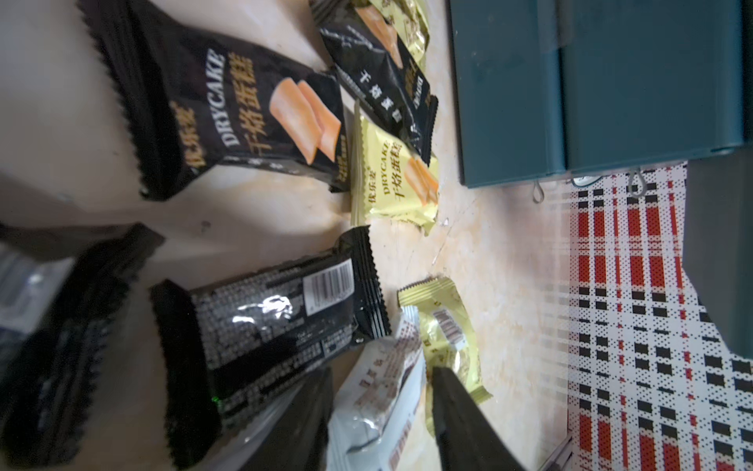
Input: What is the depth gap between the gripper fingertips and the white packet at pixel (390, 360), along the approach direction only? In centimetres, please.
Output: 2.2 centimetres along the approach axis.
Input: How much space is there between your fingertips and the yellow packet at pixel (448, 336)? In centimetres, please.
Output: About 8.0 centimetres from the yellow packet at pixel (448, 336).
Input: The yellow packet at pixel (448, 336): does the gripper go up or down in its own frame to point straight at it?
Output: To aim directly at the yellow packet at pixel (448, 336), the end effector must shift, in its own frame, down.
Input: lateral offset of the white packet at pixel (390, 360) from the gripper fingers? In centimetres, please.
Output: Looks like 0.5 centimetres to the right.
